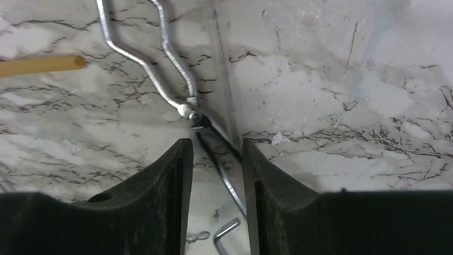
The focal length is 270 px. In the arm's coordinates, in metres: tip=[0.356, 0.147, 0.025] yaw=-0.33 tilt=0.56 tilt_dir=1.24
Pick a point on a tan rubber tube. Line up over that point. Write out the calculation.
Tan rubber tube: pixel (43, 64)
Where the gripper would land: (217, 137)
Gap right in the picture ≈ -0.090 m
Gap up in the picture ≈ 0.044 m
Picture right, in the arm's axes = (cos(yaw), sin(yaw)) = (cos(-0.33), sin(-0.33)) = (0.946, -0.324)
Picture up, in the arm's axes = (-sin(yaw), cos(yaw)) = (0.324, 0.946)
Move = gap right * picture right + gap up * picture up = -0.090 * (0.946, -0.324) + 0.044 * (0.324, 0.946) = (-0.071, 0.071) m
New position = tip + move = (0.356, 0.147) + (-0.071, 0.071) = (0.285, 0.218) m
Distance to move = sqrt((-0.071)^2 + 0.071^2) = 0.100 m
Lined up before moving (within 0.02 m)? 0.100 >= 0.02, so no
